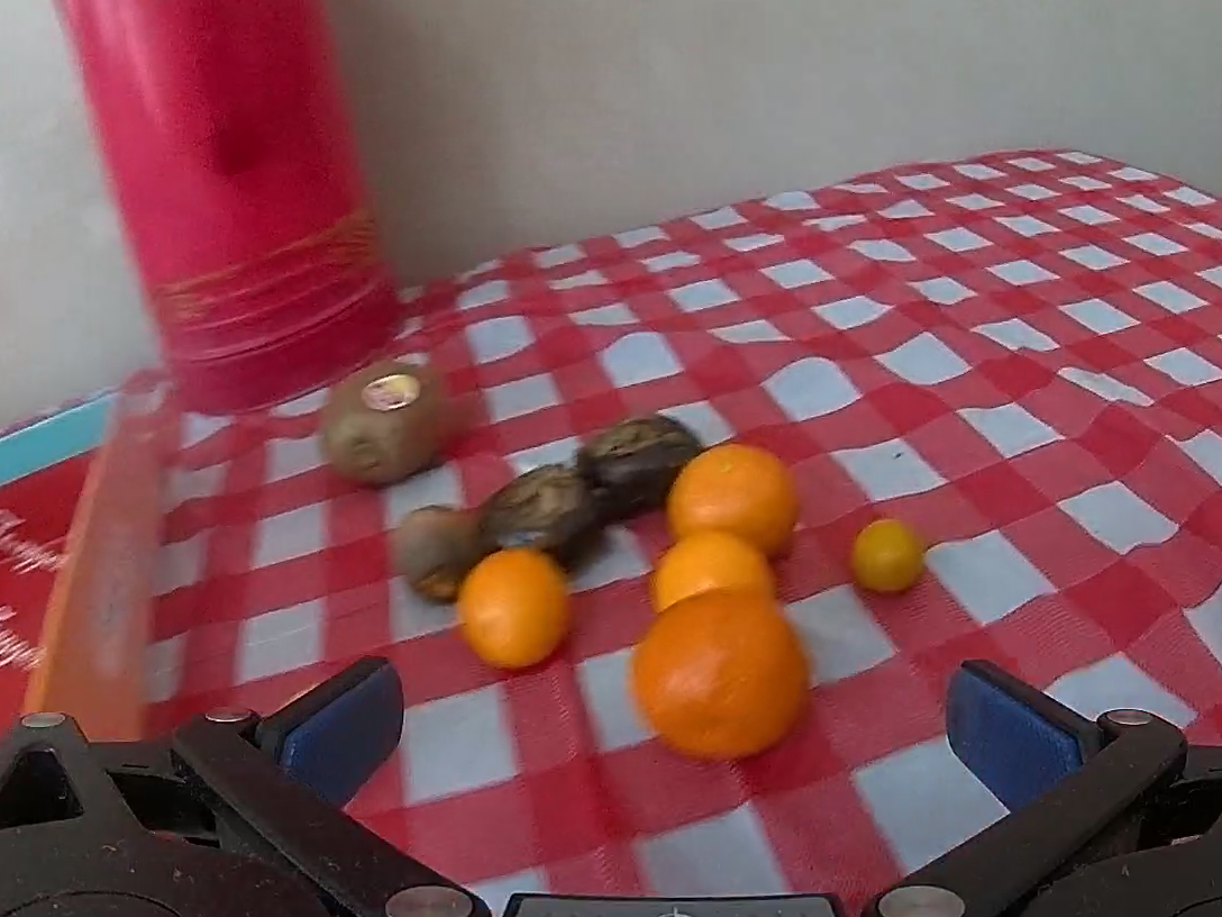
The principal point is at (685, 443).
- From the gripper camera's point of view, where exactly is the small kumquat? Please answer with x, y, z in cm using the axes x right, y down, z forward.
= (6.1, 2.6, 23.2)
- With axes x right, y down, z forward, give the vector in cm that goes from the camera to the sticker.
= (-11.0, -2.8, 31.1)
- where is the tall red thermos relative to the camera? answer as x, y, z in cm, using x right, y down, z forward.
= (-21.3, -16.8, 32.2)
